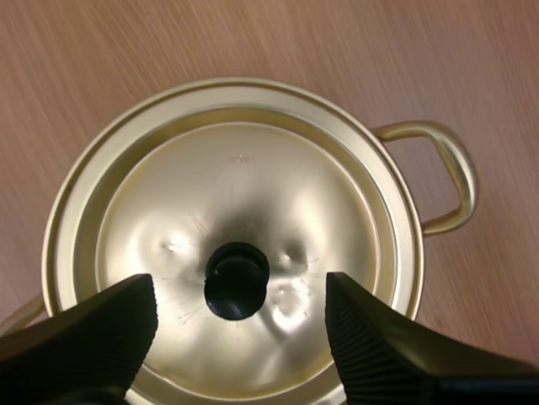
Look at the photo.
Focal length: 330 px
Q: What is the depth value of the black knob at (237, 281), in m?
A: 0.121m
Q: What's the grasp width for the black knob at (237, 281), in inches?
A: 1.0in
